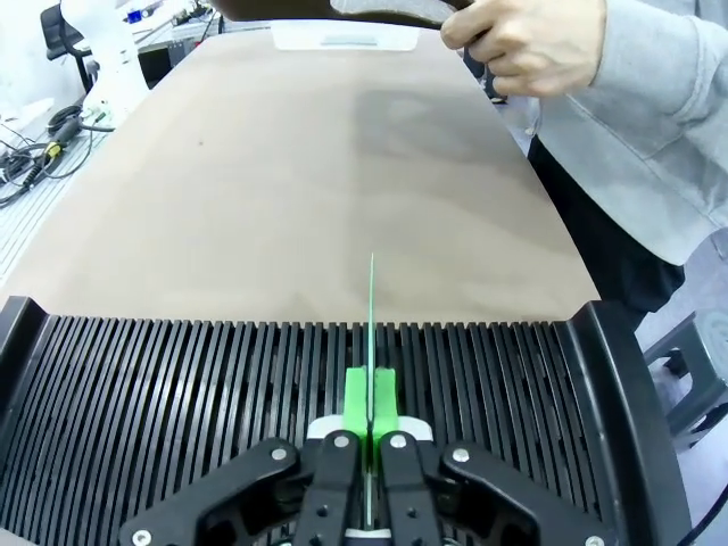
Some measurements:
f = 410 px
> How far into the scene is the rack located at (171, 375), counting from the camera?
Looking through the camera, the rack located at (171, 375) is about 0.245 meters away.
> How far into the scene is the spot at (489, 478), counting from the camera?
Looking through the camera, the spot at (489, 478) is about 0.086 meters away.
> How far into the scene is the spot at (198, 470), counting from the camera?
Looking through the camera, the spot at (198, 470) is about 0.203 meters away.
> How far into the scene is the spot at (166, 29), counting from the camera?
Looking through the camera, the spot at (166, 29) is about 1.689 meters away.
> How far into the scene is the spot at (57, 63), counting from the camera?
Looking through the camera, the spot at (57, 63) is about 2.223 meters away.
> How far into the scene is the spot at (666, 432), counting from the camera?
Looking through the camera, the spot at (666, 432) is about 0.188 meters away.
